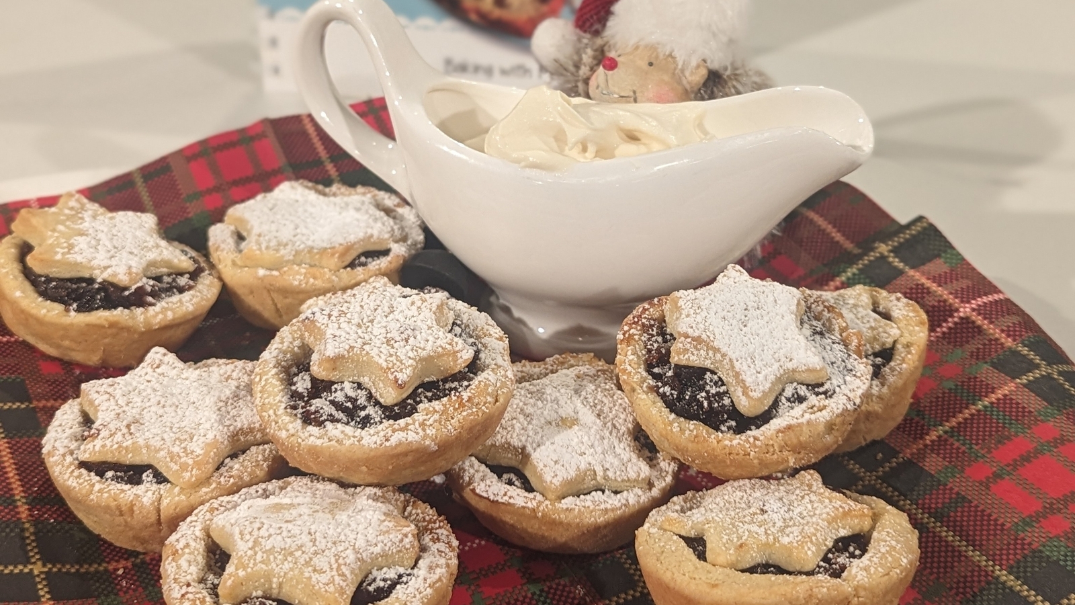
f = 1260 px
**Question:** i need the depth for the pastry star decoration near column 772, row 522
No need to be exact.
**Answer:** 315mm.

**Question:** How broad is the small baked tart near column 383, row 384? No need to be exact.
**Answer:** 67mm.

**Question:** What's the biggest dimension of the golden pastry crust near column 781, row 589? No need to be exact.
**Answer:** 66mm.

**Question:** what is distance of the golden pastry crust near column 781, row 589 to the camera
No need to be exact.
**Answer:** 296mm.

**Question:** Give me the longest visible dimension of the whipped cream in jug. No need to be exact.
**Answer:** 71mm.

